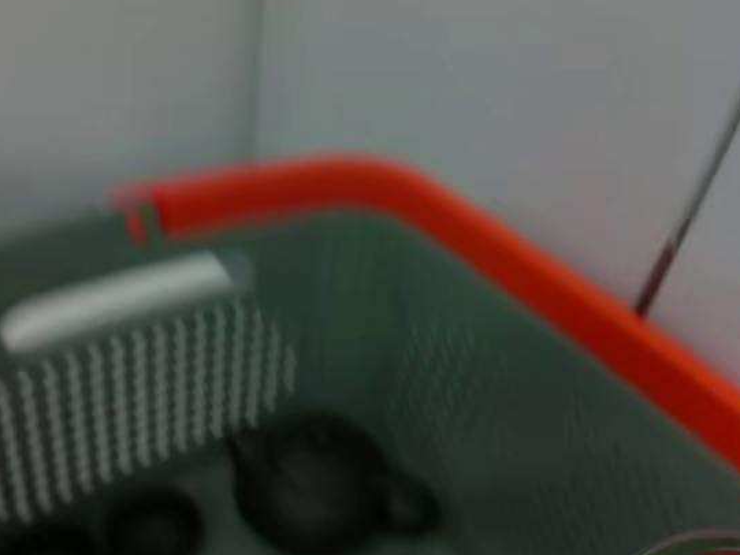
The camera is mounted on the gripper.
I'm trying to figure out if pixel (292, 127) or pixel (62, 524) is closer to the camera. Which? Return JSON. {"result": "pixel (62, 524)"}
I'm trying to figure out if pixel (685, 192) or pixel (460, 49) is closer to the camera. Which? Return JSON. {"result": "pixel (685, 192)"}
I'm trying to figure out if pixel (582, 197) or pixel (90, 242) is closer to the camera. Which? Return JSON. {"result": "pixel (90, 242)"}
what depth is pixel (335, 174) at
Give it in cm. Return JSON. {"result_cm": 37.8}
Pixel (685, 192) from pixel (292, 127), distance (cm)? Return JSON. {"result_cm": 36.1}
